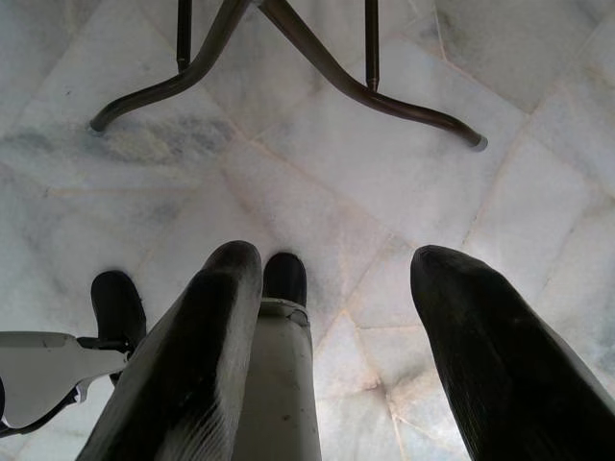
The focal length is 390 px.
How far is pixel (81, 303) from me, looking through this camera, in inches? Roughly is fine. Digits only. 26
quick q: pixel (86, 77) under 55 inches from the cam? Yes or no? yes
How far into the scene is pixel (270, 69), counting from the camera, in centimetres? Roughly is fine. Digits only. 67
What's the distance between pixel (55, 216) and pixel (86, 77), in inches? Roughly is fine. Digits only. 10
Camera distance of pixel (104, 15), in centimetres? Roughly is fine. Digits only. 68
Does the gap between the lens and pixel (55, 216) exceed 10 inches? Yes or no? yes
